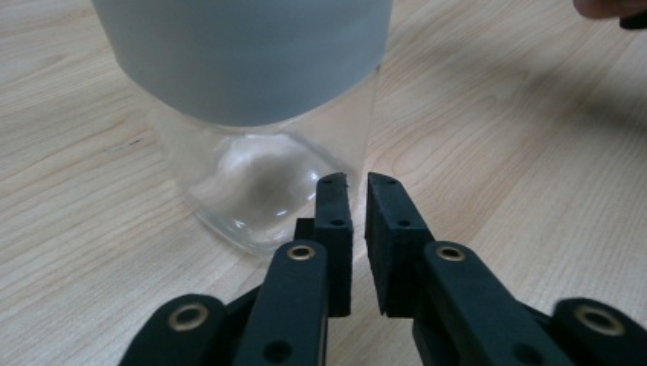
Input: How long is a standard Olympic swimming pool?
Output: An Olympic swimming pool is 50 metres long.
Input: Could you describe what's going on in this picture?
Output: A black two-fingered gripper reaches in from the bottom, in front of a clear container with a wide grey band around it. They are over a light surface with a wood grain pattern. Part of a fingertip and something dark show at the top right corner.
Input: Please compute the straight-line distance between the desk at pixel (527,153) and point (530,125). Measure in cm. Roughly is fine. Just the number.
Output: 3
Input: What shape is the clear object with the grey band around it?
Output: It is round, roughly like a cylinder.
